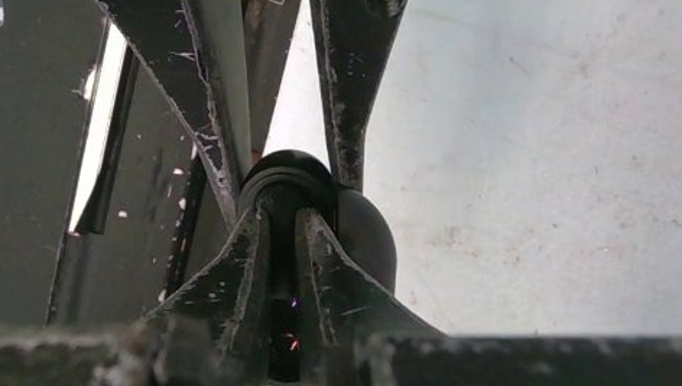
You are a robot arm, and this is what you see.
Depth estimate for point 243,197, please. In millimetres, please. Leave out the unit.
152
Can you tell me which is farther away, point 259,278 or point 88,271?
point 88,271
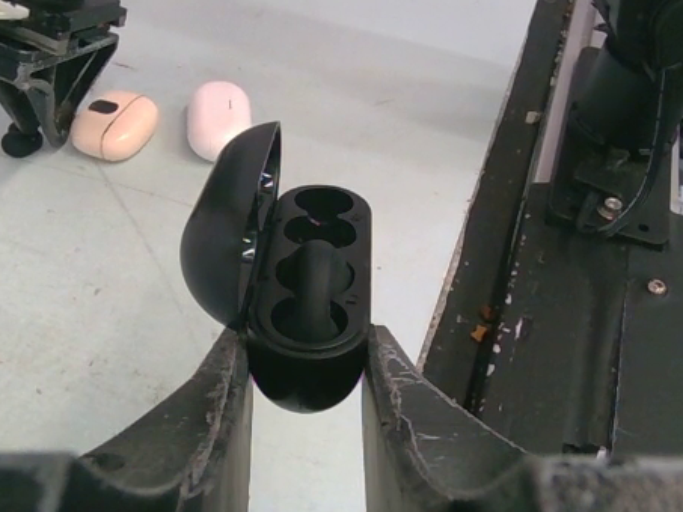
Depth estimate for point 416,324, please. In millimetres, please. Leave out the unit.
338
Can you tell me which is farther away, point 563,196 or point 667,15?
point 563,196
